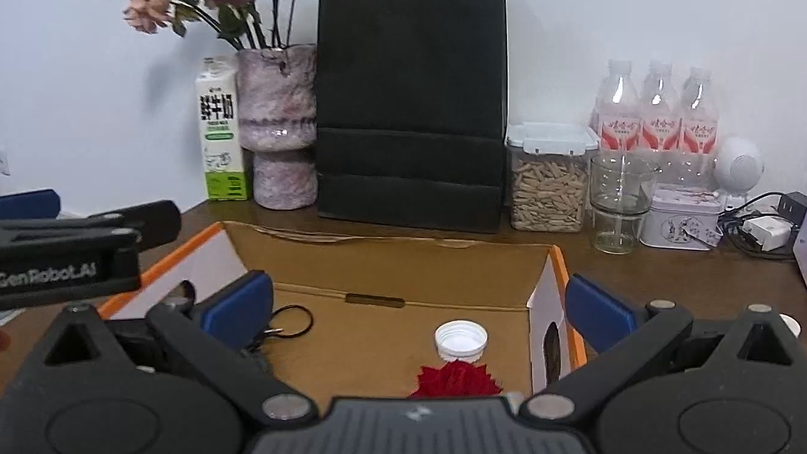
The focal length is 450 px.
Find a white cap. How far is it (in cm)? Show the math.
Pixel: (461, 340)
Opposite edges: (434, 339), (488, 343)
Apparent size = √((488 − 434)² + (343 − 339)²) = 54 px
True size ≈ 4.3 cm
Depth = focal length × true size / apparent size = 450 × 4.3 / 54 = 35.8 cm
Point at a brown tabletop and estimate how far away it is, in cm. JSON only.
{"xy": [692, 289], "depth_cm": 41.3}
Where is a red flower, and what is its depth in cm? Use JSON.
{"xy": [457, 379], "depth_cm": 26.9}
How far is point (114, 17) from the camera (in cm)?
78.7
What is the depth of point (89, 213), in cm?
97.1
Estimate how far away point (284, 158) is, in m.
0.638
